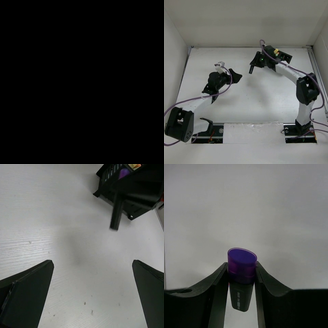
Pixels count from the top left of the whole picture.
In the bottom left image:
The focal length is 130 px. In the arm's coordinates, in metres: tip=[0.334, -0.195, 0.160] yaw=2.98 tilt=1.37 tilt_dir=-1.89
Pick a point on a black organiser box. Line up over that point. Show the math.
Black organiser box: pixel (105, 177)
Going straight down, the gripper lands at: (48, 282)
Gap right in the picture ≈ 0.110 m
Gap up in the picture ≈ 0.319 m
Picture right, in the arm's axes = (cos(yaw), sin(yaw)) = (cos(2.98), sin(2.98)) = (-0.987, 0.161)
Picture up, in the arm's axes = (-sin(yaw), cos(yaw)) = (-0.161, -0.987)
Move = gap right * picture right + gap up * picture up = 0.110 * (-0.987, 0.161) + 0.319 * (-0.161, -0.987) = (-0.160, -0.297) m
New position = tip + move = (0.334, -0.195) + (-0.160, -0.297) = (0.174, -0.492) m
Length of the move = sqrt((-0.160)^2 + (-0.297)^2) = 0.337 m
Lined up before moving (within 0.02 m)? 0.337 >= 0.02, so no
